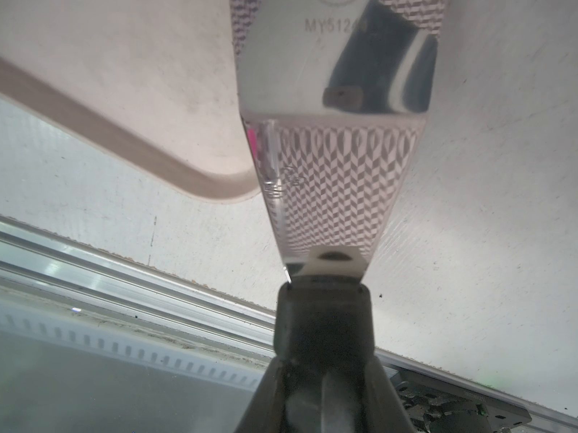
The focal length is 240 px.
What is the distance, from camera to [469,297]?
17.5 centimetres

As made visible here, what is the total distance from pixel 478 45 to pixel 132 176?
16.7cm

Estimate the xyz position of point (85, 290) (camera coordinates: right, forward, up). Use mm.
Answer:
(-153, 190, -52)

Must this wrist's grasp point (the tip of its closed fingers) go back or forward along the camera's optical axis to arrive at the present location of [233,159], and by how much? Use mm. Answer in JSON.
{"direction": "forward", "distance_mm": 31}

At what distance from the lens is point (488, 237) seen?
143mm

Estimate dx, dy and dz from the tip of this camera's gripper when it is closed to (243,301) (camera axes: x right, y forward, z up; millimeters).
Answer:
(-44, 94, -8)

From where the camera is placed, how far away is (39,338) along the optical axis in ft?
0.709

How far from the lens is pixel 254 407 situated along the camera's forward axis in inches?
2.63

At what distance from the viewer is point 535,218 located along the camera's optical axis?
133mm

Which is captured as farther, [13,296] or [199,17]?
[13,296]

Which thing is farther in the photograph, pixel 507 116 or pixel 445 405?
pixel 445 405

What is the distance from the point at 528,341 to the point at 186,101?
0.313m

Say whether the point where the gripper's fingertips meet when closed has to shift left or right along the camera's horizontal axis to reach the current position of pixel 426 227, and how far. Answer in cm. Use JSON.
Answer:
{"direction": "right", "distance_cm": 7.2}

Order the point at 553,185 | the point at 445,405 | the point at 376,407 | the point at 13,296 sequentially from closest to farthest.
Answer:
the point at 376,407
the point at 553,185
the point at 13,296
the point at 445,405

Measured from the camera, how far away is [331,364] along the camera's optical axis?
0.228ft

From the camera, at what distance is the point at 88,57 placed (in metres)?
0.103

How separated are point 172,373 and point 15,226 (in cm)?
16.6

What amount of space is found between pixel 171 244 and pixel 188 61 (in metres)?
0.101

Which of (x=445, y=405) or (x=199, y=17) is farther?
(x=445, y=405)

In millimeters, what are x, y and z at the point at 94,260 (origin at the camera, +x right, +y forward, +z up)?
(-132, 172, -28)

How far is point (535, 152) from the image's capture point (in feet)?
0.368

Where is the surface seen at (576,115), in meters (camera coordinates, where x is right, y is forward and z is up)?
(0.128, 0.102, 0.042)

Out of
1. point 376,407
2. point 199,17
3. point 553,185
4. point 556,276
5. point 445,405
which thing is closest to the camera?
point 376,407

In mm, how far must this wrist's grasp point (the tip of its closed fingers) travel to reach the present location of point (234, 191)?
86

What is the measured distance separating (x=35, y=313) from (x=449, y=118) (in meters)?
0.304

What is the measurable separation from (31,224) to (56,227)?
0.048 ft

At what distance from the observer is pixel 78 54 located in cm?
10.3
